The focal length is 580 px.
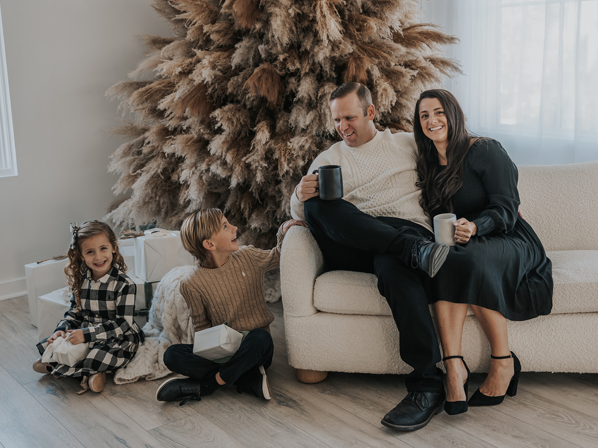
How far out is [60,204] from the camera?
3.13 m

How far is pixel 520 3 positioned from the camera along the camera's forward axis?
3.01m

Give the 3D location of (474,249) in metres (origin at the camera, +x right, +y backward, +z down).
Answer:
(0.51, -1.67, 0.07)

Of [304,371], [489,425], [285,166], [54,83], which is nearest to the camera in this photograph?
[489,425]

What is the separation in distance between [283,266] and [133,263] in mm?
1034

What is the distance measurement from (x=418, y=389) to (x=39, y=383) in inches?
51.1

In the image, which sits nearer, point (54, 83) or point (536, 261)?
point (536, 261)

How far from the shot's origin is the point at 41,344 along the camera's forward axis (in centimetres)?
207

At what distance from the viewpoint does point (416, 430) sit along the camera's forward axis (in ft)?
5.25

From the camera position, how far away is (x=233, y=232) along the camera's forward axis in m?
1.93

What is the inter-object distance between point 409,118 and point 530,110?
0.81 m

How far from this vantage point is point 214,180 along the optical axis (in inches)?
110

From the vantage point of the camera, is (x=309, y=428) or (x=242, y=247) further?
(x=242, y=247)

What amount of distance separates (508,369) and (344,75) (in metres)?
1.42

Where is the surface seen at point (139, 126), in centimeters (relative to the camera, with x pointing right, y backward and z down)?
(-83, -302, -51)

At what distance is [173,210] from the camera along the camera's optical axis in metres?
2.98

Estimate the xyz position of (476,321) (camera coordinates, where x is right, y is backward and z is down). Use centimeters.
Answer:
(54, -176, 30)

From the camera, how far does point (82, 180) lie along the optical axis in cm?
319

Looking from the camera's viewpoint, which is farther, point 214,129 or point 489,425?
point 214,129

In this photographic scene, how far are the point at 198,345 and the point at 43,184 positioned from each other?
1.73 meters

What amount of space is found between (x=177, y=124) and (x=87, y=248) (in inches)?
38.5

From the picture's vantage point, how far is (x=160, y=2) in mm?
2929

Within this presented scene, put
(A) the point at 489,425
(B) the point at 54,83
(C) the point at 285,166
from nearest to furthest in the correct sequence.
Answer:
(A) the point at 489,425
(C) the point at 285,166
(B) the point at 54,83
